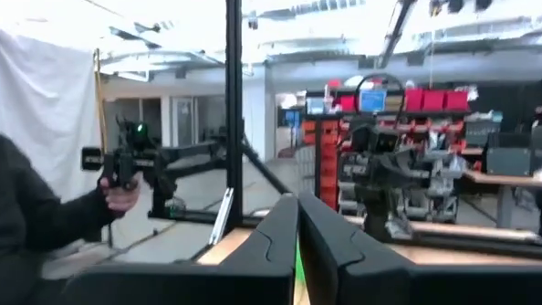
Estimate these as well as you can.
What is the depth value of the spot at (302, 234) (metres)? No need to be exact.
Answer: Approximately 0.1 metres
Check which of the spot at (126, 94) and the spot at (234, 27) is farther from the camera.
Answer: The spot at (126, 94)
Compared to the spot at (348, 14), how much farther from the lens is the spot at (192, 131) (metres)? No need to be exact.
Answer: Approximately 1.0 metres
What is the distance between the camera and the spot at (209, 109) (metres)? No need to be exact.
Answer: Approximately 4.4 metres
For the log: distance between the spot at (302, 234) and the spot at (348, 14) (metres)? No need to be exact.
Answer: Approximately 3.8 metres
